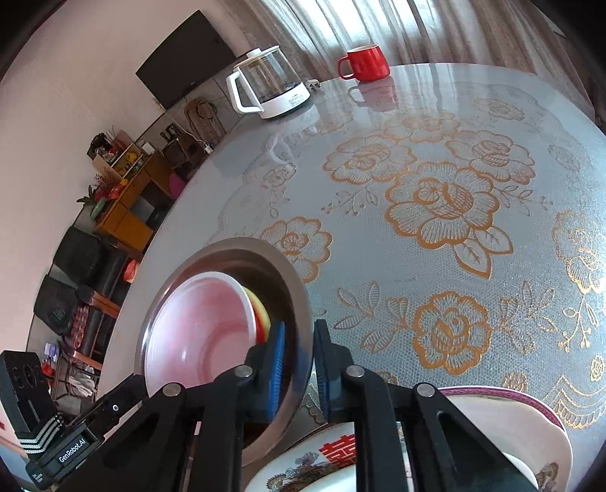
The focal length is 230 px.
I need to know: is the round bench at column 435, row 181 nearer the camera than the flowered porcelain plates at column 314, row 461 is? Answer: No
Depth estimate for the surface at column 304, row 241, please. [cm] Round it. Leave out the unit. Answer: 22
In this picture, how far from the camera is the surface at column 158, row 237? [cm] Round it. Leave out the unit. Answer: 40
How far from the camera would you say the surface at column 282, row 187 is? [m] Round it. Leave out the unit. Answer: 0.29
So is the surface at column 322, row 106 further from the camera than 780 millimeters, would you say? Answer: No
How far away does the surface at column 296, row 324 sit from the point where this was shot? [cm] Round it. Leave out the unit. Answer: 11
